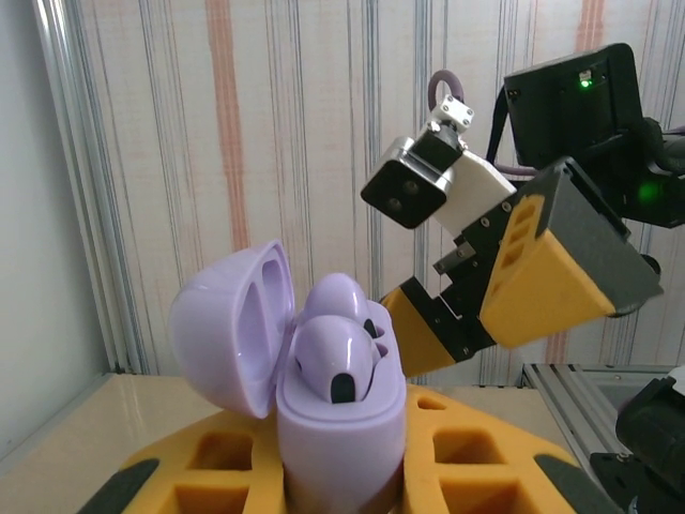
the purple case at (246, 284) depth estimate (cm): 6
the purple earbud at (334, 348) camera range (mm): 60
